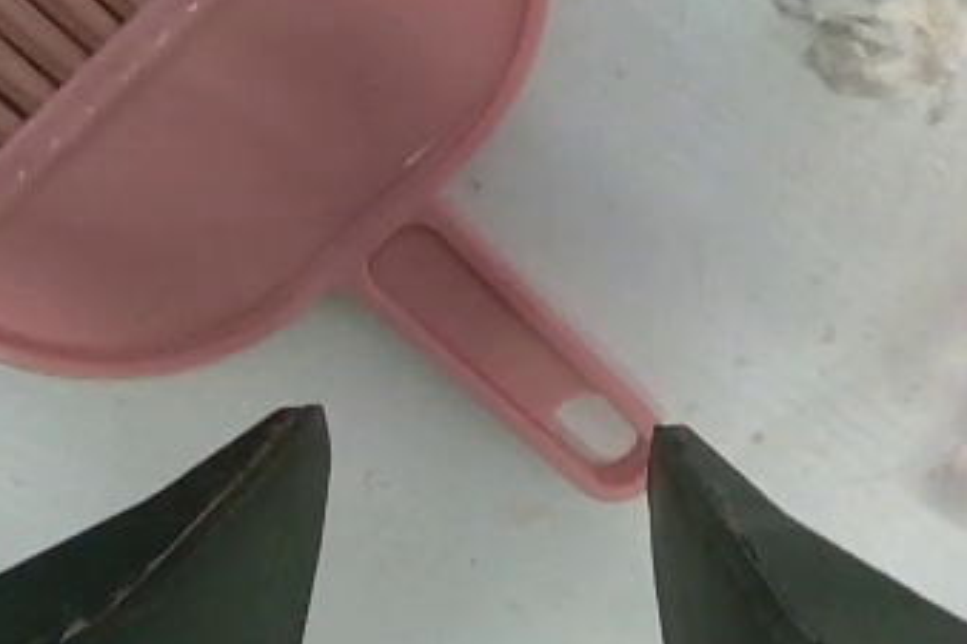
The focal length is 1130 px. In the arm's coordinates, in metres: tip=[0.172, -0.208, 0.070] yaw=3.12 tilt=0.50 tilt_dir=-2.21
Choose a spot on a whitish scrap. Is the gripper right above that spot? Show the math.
Whitish scrap: pixel (879, 21)
Where the gripper would land: (393, 239)
Error right in the image ≈ 0.081 m
Error up in the image ≈ 0.036 m
Image right, in the arm's axes = (cos(yaw), sin(yaw)) = (cos(3.12), sin(3.12)) = (-1.000, 0.022)
Image up, in the arm's axes = (-sin(yaw), cos(yaw)) = (-0.022, -1.000)
Move = error right · image right + error up · image up = 0.081 · (-1.000, 0.022) + 0.036 · (-0.022, -1.000) = (-0.082, -0.034) m
Goal = tip + move = (0.172, -0.208) + (-0.082, -0.034) = (0.090, -0.242) m
Length of the move = √((-0.082)² + (-0.034)²) = 0.089 m
Lined up (within 0.02 m)? 0.089 ≥ 0.02, so no
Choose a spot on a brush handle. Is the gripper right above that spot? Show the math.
Brush handle: pixel (517, 363)
Where the gripper would land: (393, 239)
Error right in the image ≈ 0.024 m
Error up in the image ≈ -0.029 m
Image right, in the arm's axes = (cos(yaw), sin(yaw)) = (cos(3.12), sin(3.12)) = (-1.000, 0.022)
Image up, in the arm's axes = (-sin(yaw), cos(yaw)) = (-0.022, -1.000)
Move = error right · image right + error up · image up = 0.024 · (-1.000, 0.022) + (-0.029) · (-0.022, -1.000) = (-0.023, 0.030) m
Goal = tip + move = (0.172, -0.208) + (-0.023, 0.030) = (0.149, -0.178) m
Length of the move = √((-0.023)² + 0.030²) = 0.038 m
Lined up (within 0.02 m)? 0.038 ≥ 0.02, so no
